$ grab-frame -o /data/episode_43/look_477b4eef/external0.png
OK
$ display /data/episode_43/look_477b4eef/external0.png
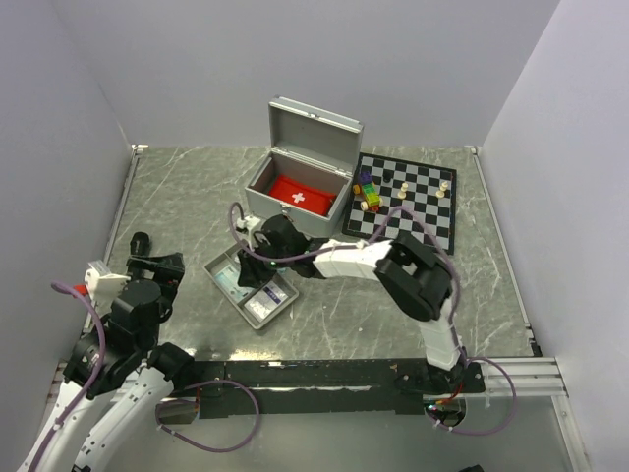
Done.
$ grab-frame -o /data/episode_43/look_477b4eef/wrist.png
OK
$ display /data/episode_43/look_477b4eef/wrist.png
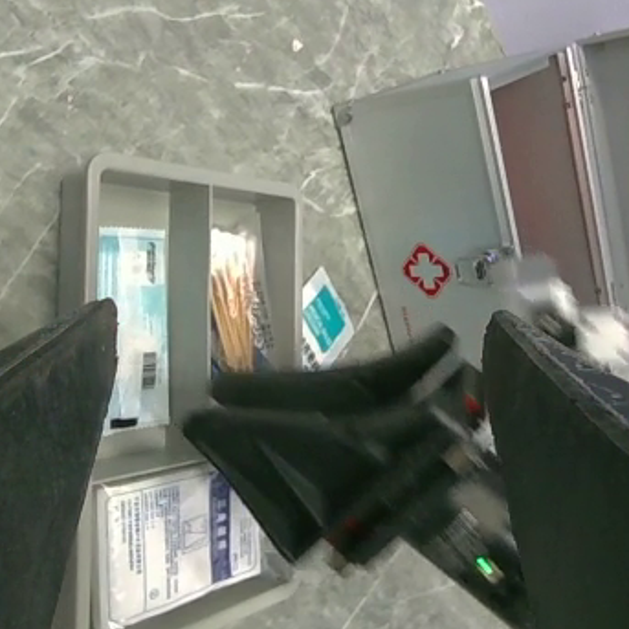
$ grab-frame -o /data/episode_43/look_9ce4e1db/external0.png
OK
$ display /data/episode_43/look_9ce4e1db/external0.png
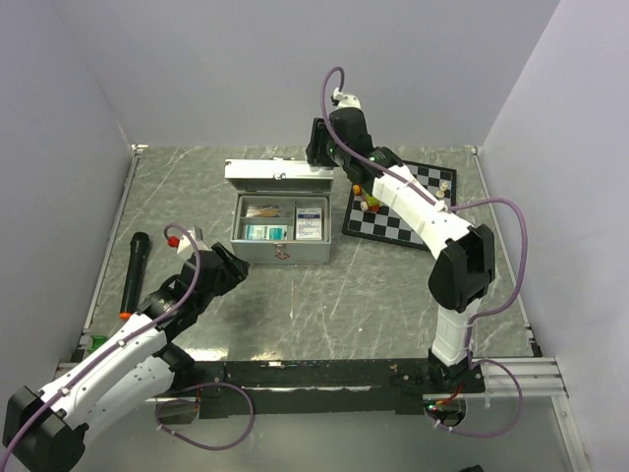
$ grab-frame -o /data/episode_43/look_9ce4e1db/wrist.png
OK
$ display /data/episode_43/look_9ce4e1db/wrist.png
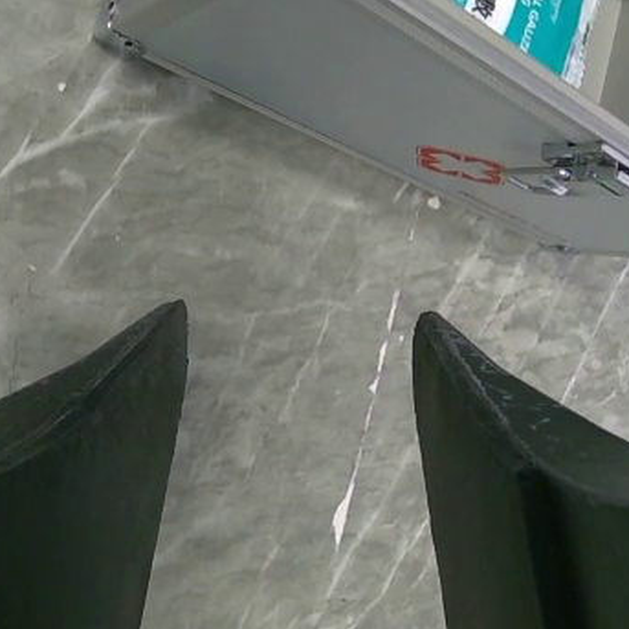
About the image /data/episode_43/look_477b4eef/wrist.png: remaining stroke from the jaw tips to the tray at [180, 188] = 175 mm
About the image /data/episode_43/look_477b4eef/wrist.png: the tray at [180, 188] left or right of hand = Left
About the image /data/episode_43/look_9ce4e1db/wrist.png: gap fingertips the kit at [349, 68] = 82 mm
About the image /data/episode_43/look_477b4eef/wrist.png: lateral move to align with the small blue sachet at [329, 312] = Right: 4 mm
